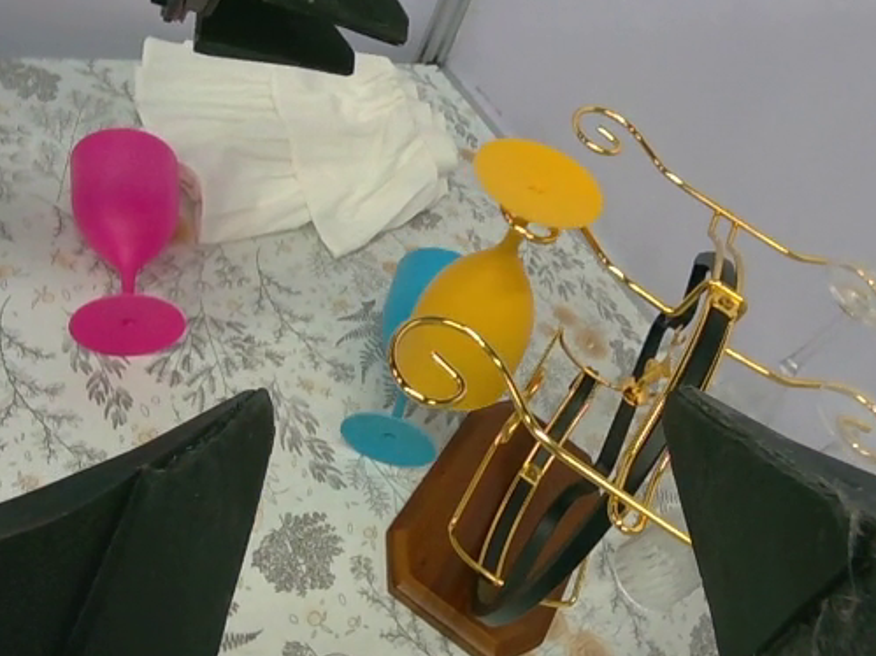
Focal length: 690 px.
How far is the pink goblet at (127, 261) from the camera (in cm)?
55.3
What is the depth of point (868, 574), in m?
0.074
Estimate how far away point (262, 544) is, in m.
0.465
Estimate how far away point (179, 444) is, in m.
0.109
